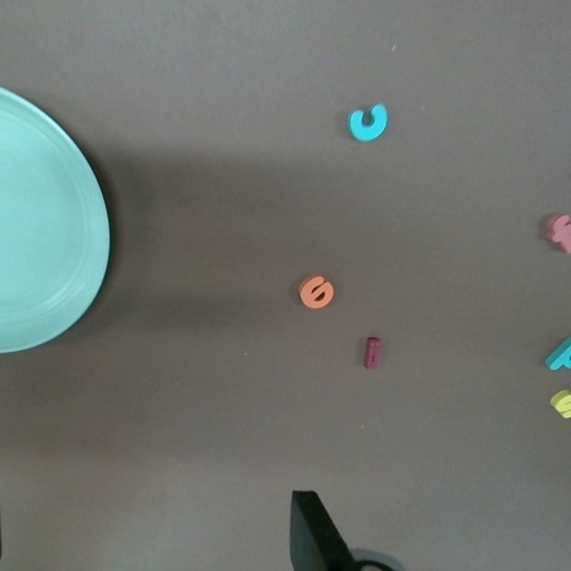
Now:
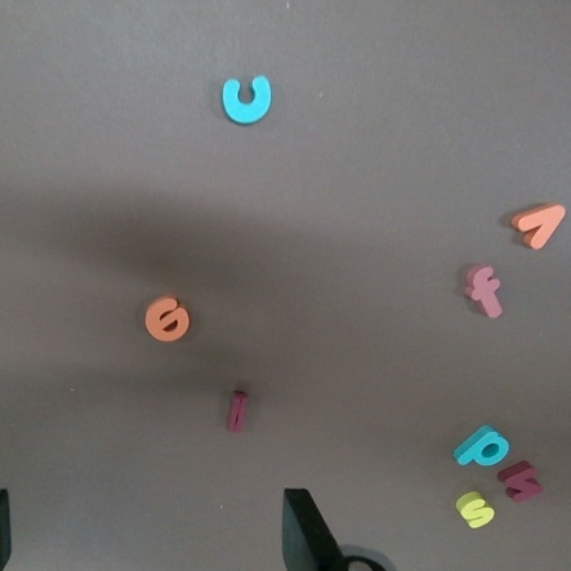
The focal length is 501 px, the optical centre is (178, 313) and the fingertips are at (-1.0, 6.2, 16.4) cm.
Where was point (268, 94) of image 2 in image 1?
[385, 116]
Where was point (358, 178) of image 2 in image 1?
[456, 165]
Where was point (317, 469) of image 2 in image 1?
[435, 388]
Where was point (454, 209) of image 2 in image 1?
[533, 175]
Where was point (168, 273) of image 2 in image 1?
[313, 258]
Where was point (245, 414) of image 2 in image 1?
[378, 354]
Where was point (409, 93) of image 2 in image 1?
[492, 97]
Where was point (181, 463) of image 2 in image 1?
[330, 397]
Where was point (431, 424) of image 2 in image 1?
[525, 342]
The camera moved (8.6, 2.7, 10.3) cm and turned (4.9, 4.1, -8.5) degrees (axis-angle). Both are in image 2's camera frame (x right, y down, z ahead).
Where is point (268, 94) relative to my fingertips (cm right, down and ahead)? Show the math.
Same point in image 1: (385, 116)
Lens distortion: small
With the camera's turn undone = (385, 116) rotated by (-4.9, -4.1, 8.5) degrees = (362, 197)
Shift in y = 197 - 94 = 103 px
Pixels from centre = 197 - 313 = -116 px
Depth = (focal length * move down - pixels from centre * move ahead) / shift = (501 * 2.7 - (-116) * 10.3) / 103 = (1352.7 - (-1194.8)) / 103 = 2547.5 / 103 = 24.7 cm
Right of the camera = (x - centre x) * depth / focal length = (268 - 178) * 24.7 / 501 = 4.4 cm
Down from the camera = (y - centre y) * depth / focal length = (94 - 313) * 24.7 / 501 = -10.8 cm
From the fingertips = (right, down, depth) - fingertips = (4.4, -10.8, 24.7) - (-1.0, 6.2, 16.4) = (5.4, -17.0, 8.3) cm
Between the fingers? no
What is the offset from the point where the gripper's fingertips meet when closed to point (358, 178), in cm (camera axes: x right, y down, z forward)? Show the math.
Same point in image 1: (456, 165)
Lens distortion: small
With the camera's turn undone = (456, 165) rotated by (-4.9, -4.1, 8.5) degrees = (421, 252)
Shift in y = 252 - 178 = 74 px
Pixels from centre = 252 - 313 = -61 px
Depth = (focal length * move down - pixels from centre * move ahead) / shift = (501 * 2.7 - (-61) * 10.3) / 74 = (1352.7 - (-628.3)) / 74 = 1981 / 74 = 26.8 cm
Right of the camera = (x - centre x) * depth / focal length = (358 - 178) * 26.8 / 501 = 9.6 cm
Down from the camera = (y - centre y) * depth / focal length = (178 - 313) * 26.8 / 501 = -7.2 cm
From the fingertips = (right, down, depth) - fingertips = (9.6, -7.2, 26.8) - (-1.0, 6.2, 16.4) = (10.6, -13.4, 10.4) cm
Between the fingers? no
